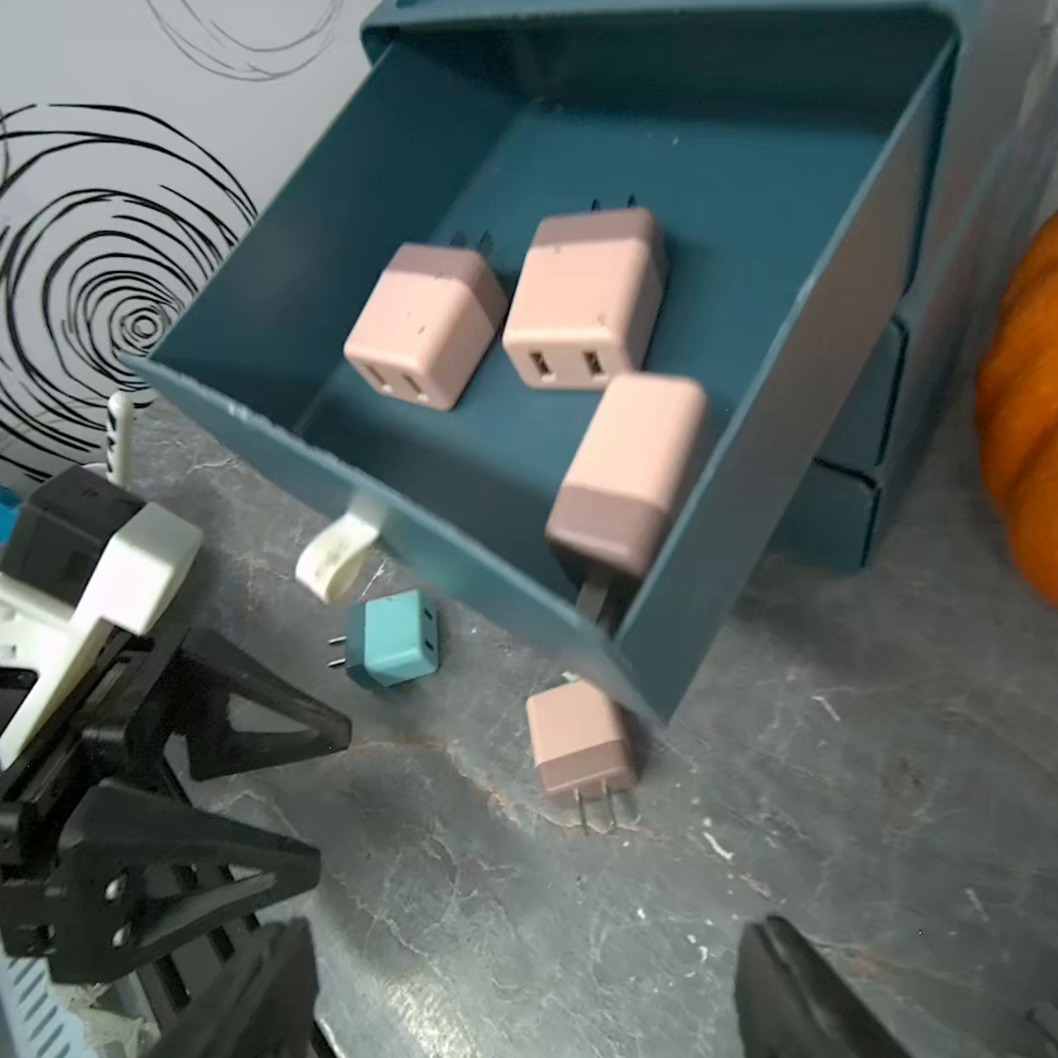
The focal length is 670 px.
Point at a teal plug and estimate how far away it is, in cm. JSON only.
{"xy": [388, 641], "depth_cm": 35.3}
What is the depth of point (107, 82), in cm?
52.8
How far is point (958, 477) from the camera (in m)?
0.319
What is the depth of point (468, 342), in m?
0.224
